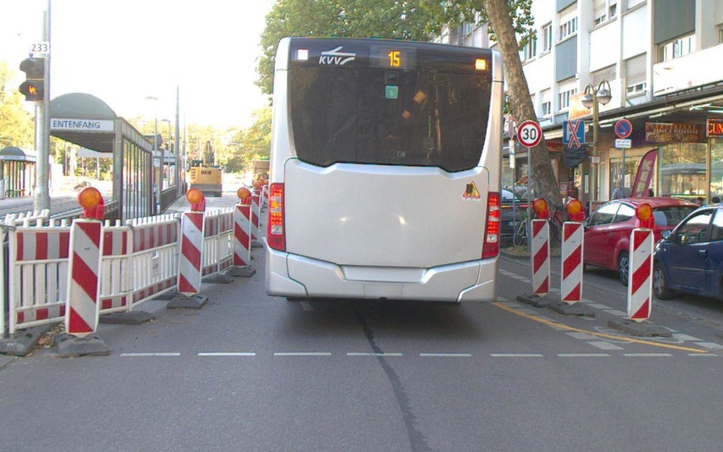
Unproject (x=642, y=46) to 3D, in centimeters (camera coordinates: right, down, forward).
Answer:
(923, -562, 3041)

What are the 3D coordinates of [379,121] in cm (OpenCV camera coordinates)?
(18, -101, 972)

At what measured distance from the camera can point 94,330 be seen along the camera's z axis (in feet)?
30.7

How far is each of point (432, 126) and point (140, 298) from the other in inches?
163

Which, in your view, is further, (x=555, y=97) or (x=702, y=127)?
(x=555, y=97)

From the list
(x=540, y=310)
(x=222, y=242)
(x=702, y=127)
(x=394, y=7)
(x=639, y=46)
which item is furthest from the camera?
(x=394, y=7)

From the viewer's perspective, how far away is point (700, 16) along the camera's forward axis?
989 inches

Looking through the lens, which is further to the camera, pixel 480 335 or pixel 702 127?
pixel 702 127

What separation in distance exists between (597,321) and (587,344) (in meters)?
1.76

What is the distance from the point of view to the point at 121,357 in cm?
887

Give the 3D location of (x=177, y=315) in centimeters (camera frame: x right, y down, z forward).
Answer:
(-221, 102, 1174)

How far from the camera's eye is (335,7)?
188 feet

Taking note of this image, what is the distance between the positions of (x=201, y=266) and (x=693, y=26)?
1826 cm

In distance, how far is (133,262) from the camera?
11.1 metres

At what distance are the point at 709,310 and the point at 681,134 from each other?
1354cm

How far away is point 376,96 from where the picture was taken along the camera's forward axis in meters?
9.75

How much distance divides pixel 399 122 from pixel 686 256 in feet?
19.0

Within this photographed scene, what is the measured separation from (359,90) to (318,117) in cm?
49

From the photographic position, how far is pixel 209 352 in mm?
9097

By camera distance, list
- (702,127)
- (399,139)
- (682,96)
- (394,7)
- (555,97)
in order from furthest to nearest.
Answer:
(394,7) > (555,97) > (702,127) > (682,96) > (399,139)

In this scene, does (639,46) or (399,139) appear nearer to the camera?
(399,139)

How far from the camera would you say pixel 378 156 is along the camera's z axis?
31.9 ft

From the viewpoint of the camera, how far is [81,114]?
799 inches
